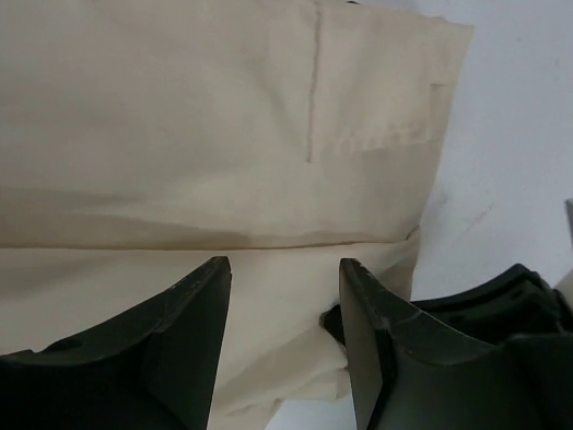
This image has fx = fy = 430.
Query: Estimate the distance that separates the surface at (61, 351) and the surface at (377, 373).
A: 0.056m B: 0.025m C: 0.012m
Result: A
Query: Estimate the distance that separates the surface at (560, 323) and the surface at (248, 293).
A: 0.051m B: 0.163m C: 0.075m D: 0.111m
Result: B
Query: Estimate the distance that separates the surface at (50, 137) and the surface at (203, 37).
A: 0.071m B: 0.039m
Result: A
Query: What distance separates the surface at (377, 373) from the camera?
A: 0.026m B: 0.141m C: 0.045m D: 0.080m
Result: D
